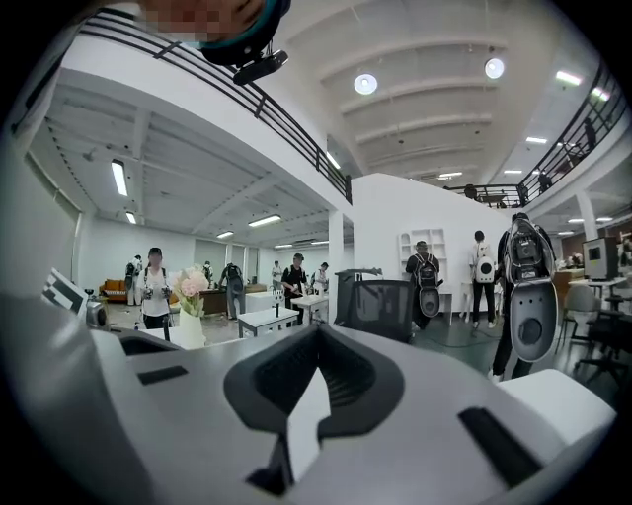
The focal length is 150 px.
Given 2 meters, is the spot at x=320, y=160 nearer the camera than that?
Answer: no
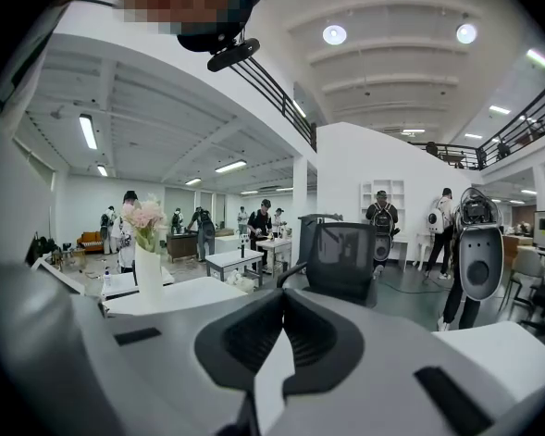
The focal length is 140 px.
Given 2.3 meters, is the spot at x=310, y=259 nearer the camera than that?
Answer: yes
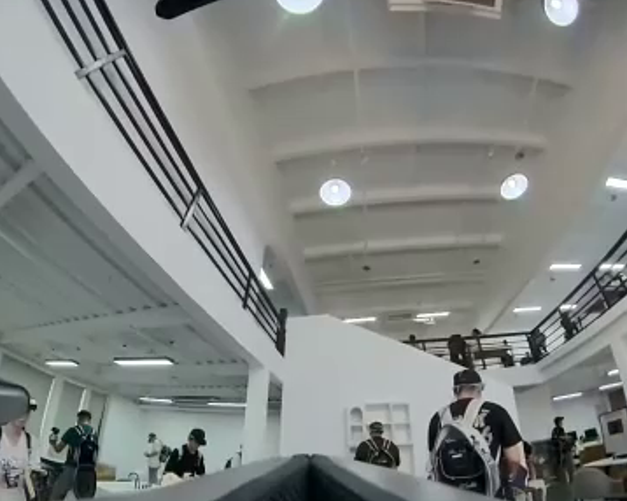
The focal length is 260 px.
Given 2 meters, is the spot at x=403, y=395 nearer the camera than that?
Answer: no
